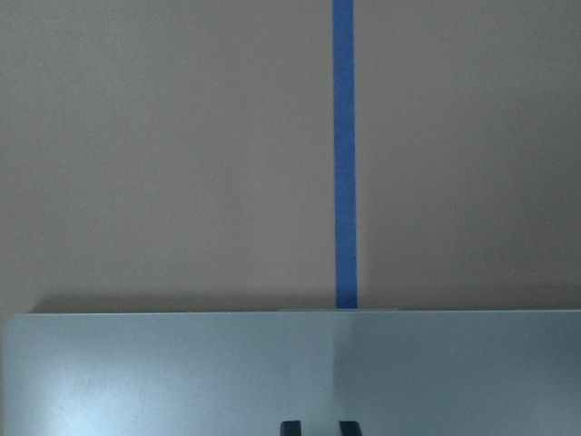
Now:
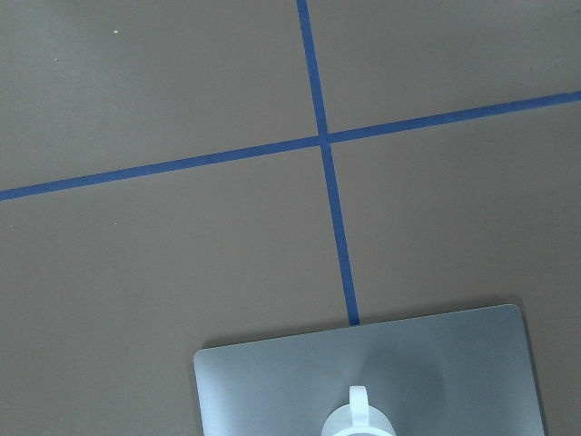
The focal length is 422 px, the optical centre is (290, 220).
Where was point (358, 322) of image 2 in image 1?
[353, 301]
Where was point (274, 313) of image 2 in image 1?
[187, 261]
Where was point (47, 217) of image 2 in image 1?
out of view
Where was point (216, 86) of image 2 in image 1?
out of view
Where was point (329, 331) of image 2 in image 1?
[293, 312]
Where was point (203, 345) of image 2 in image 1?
[35, 307]
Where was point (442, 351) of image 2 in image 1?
[517, 388]
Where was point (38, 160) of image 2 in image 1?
out of view
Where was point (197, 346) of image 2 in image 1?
[23, 307]
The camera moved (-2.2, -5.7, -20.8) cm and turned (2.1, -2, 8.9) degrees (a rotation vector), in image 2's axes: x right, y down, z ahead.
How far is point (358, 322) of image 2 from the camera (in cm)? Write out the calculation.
Match in image 1: (353, 301)
Lens distortion: small
With the camera's turn undone = (353, 301) rotated by (-2.1, 2, -8.9) degrees = (382, 306)
Disparity in x = 382 - 358 = 24 px
Pixels from centre = 382 - 290 = 92 px
Depth = (focal length · move right - pixels from centre · move ahead) / disparity = (422 · (-2.2) - 92 · (-20.8)) / 24 = (-928.4 - (-1913.6)) / 24 = 985.2 / 24 = 41.1 cm
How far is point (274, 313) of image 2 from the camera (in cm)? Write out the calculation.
Match in image 1: (187, 261)
Lens distortion: small
With the camera's turn undone = (187, 261) rotated by (-2.1, 2, -8.9) degrees = (211, 291)
Disparity in x = 211 - 274 = -63 px
Pixels from centre = 211 - 290 = -79 px
Depth = (focal length · move right - pixels from centre · move ahead) / disparity = (422 · (-2.2) - (-79) · (-20.8)) / (-63) = (-928.4 - 1643.2) / (-63) = -2571.6 / (-63) = 40.8 cm
